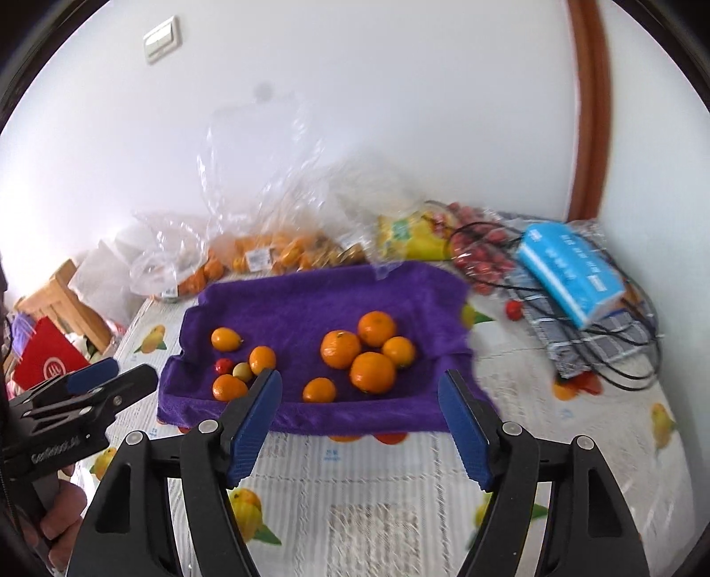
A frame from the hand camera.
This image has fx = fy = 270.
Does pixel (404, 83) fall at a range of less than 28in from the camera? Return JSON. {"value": true}
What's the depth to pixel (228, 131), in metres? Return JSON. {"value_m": 0.271}
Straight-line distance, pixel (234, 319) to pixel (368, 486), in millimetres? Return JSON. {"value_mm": 298}
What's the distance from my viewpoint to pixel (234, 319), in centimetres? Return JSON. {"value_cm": 38.1}
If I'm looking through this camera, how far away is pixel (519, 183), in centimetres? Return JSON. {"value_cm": 44.5}
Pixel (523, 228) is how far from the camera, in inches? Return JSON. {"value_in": 16.1}
